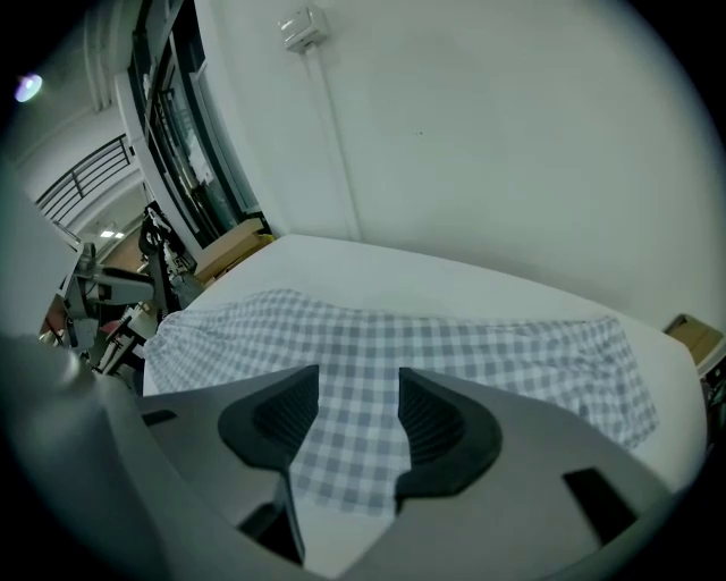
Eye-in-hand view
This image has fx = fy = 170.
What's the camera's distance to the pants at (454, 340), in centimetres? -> 16.7 centimetres
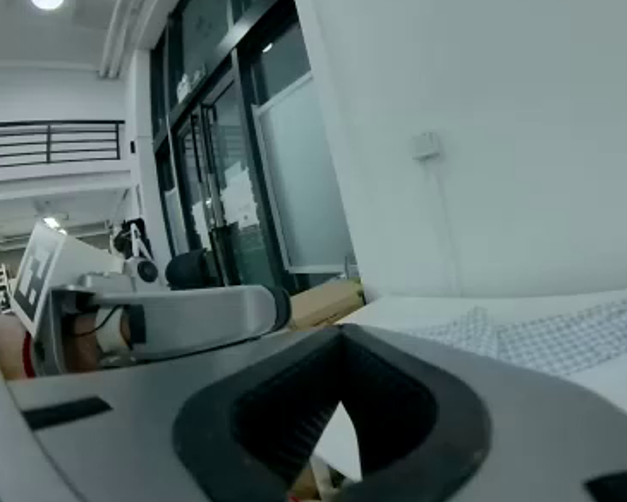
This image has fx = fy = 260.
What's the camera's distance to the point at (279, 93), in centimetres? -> 157.9 centimetres
